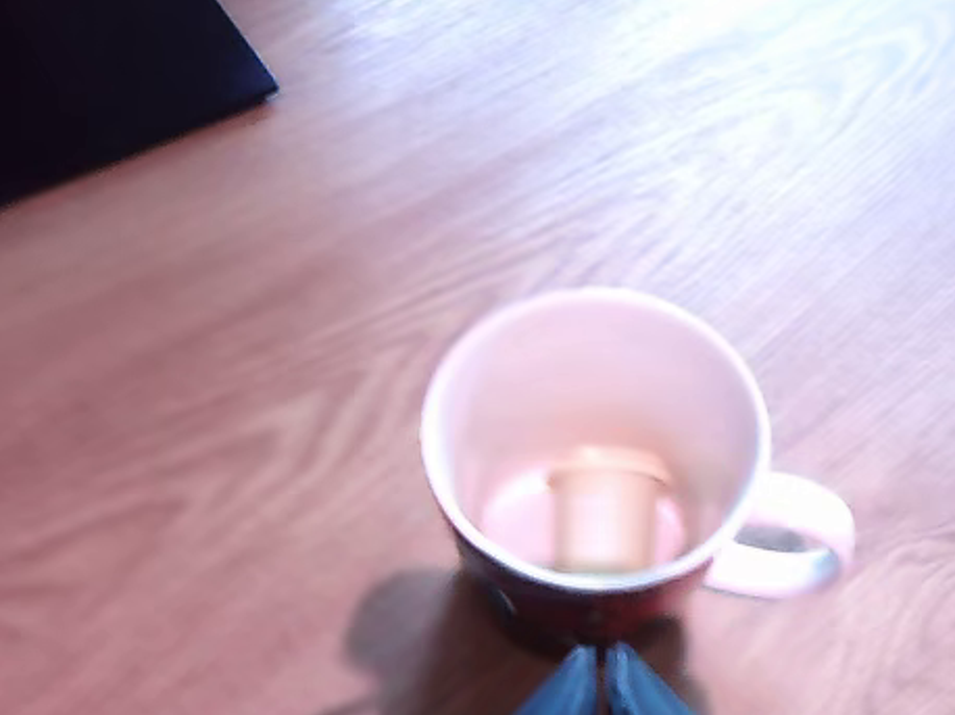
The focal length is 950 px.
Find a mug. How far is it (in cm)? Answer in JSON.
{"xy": [603, 367], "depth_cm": 26.1}
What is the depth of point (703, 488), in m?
0.26
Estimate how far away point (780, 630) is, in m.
0.28
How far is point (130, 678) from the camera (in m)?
0.27
